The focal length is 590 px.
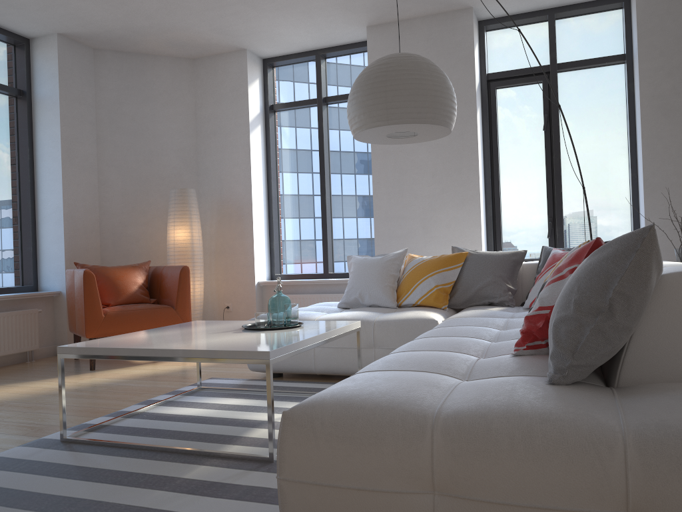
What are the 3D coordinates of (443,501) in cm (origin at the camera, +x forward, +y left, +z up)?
(138, -24, -57)

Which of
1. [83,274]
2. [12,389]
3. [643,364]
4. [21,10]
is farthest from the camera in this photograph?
[21,10]

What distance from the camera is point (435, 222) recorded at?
17.7 ft

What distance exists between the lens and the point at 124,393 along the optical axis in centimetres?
375

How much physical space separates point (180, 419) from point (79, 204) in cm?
344

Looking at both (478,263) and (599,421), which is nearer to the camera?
(599,421)

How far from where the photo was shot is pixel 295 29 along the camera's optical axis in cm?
561

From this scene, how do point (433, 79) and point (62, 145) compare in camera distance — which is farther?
point (62, 145)

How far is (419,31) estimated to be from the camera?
5439 mm

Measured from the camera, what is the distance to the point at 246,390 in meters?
3.57

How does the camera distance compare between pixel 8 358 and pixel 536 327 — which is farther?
pixel 8 358

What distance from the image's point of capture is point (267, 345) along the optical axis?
246 centimetres

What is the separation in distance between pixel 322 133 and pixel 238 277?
68.4 inches

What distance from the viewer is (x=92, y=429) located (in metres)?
2.85

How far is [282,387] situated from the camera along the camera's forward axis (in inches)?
145

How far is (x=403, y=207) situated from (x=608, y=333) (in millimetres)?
4003

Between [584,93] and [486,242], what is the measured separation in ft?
5.27

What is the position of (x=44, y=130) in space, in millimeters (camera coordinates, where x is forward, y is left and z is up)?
(5554, 2784, 1181)

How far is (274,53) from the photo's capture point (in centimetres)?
625

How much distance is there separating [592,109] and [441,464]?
482 cm

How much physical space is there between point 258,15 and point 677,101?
358cm

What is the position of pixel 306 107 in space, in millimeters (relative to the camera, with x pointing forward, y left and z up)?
(6359, 369, 1595)

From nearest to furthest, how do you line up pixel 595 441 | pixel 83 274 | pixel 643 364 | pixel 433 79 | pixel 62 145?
pixel 595 441
pixel 643 364
pixel 433 79
pixel 83 274
pixel 62 145
